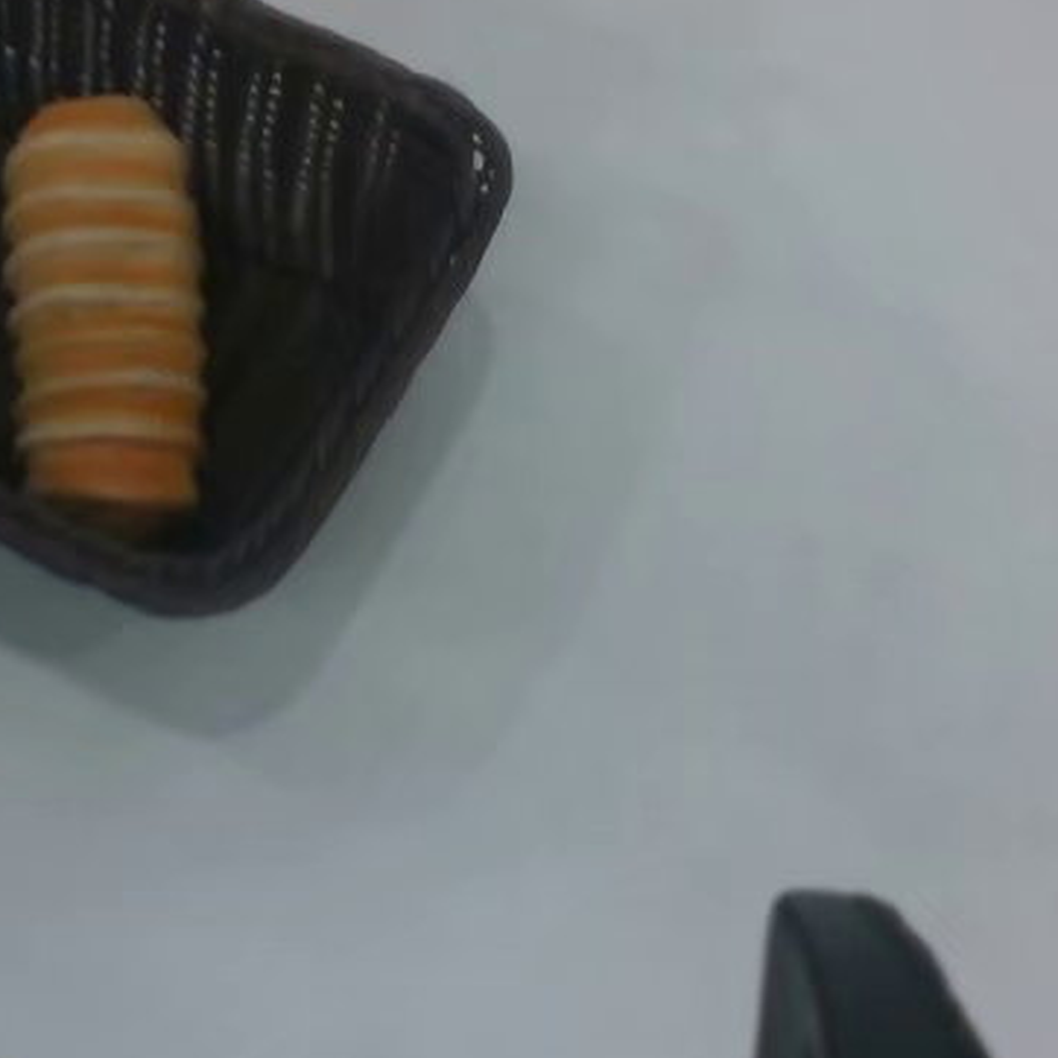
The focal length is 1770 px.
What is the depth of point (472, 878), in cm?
54.0
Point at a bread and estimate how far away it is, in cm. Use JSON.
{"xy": [109, 302], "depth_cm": 55.4}
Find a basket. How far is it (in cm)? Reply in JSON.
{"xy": [472, 185], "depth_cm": 52.8}
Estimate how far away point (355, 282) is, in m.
0.61
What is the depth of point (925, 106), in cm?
66.8
